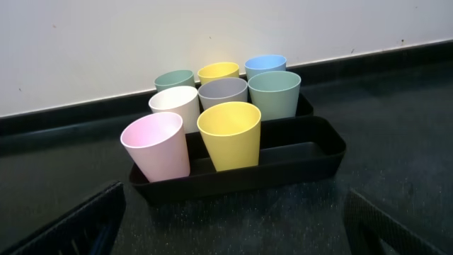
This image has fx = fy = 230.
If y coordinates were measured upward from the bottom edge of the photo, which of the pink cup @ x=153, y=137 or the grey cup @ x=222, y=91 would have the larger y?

the grey cup

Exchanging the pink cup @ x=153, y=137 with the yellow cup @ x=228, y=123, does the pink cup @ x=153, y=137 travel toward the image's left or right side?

right

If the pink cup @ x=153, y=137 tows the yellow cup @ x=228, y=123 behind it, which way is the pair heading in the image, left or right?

left

